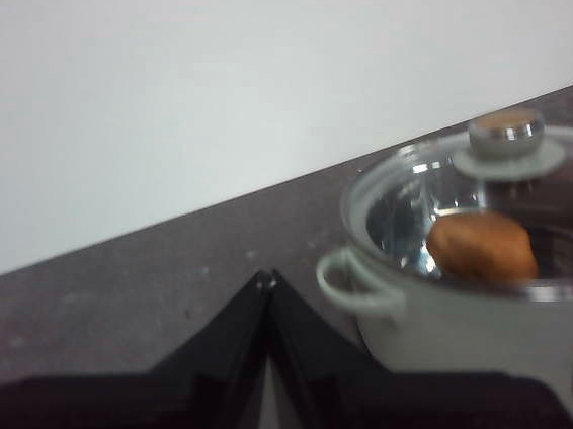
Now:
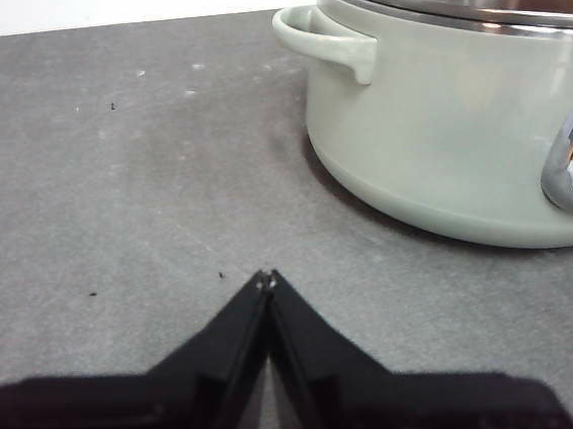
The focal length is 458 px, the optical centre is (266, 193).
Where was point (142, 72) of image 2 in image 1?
[205, 269]
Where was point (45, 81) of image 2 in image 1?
[126, 295]
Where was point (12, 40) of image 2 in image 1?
[92, 252]
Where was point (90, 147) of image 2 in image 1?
hidden
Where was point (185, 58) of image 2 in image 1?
[239, 246]
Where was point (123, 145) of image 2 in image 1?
hidden
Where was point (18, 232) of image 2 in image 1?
out of view
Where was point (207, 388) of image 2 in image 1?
on the gripper
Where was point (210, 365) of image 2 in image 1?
on the gripper
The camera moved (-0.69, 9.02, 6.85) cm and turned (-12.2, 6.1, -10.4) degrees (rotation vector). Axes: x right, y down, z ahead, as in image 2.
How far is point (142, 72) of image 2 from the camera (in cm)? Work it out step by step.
Match in image 1: (205, 269)
Lens distortion: small
Without the rotation = (205, 269) rotated by (12.2, -6.1, 10.4) degrees = (151, 155)
Disparity in y = 155 - 72 = 83 px
Pixels from centre = 155 - 193 = -38 px
Depth = (focal length × move down - pixels from centre × move ahead) / disparity = (458 × 9.02 - (-38) × 6.85) / 83 = (4131.16 - (-260.3)) / 83 = 4391.46 / 83 = 52.9 cm
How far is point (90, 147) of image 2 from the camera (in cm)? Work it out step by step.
Match in image 1: hidden, so can't triangulate
Depth by eye ≈ 39.5 cm
